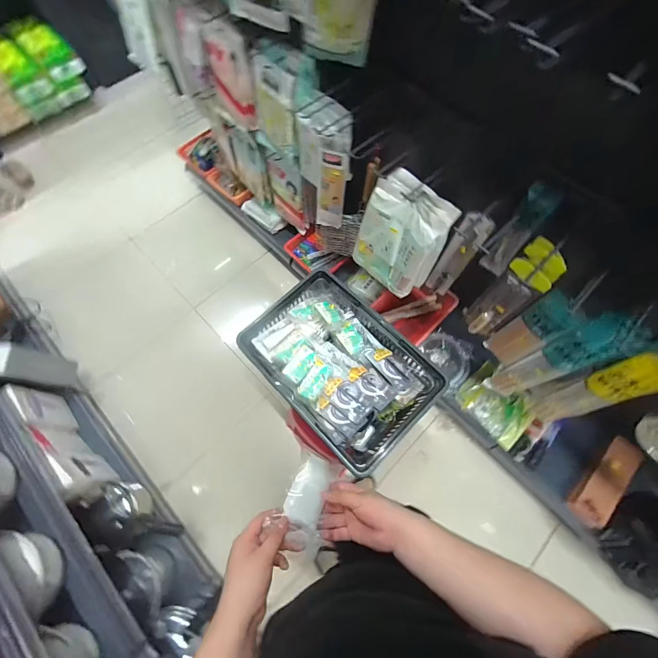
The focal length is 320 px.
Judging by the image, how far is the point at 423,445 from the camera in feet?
4.573

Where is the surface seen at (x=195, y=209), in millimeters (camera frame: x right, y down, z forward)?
(-759, -676, 1825)

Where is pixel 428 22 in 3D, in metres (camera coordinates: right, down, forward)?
(0.266, -0.818, 0.858)

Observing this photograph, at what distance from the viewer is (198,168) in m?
1.593

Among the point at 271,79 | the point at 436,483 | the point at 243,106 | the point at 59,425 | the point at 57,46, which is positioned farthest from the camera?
the point at 57,46

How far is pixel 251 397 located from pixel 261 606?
46.00 inches

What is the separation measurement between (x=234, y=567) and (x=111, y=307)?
138.9 cm

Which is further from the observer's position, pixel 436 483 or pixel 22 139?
pixel 22 139

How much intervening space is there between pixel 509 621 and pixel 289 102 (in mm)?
1149

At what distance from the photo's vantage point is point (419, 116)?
3.443 feet

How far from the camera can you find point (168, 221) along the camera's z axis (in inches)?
69.72

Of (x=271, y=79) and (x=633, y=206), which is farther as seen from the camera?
(x=271, y=79)

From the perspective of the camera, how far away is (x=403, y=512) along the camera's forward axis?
45.6 cm

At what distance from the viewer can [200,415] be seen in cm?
152.5

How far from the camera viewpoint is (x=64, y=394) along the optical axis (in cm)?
121.8

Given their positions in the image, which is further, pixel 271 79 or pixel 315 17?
pixel 271 79

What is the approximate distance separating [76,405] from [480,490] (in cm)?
164.1

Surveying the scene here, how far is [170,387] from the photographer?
4.953 ft

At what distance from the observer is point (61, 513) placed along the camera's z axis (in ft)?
2.817

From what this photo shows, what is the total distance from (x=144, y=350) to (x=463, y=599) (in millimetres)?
1500

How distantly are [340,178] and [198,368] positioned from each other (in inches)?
42.77

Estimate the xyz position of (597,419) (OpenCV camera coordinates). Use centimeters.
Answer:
(96.4, 32.7, 115.6)

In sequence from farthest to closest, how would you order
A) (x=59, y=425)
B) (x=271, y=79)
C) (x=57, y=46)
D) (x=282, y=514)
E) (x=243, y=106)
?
(x=57, y=46) → (x=59, y=425) → (x=243, y=106) → (x=271, y=79) → (x=282, y=514)
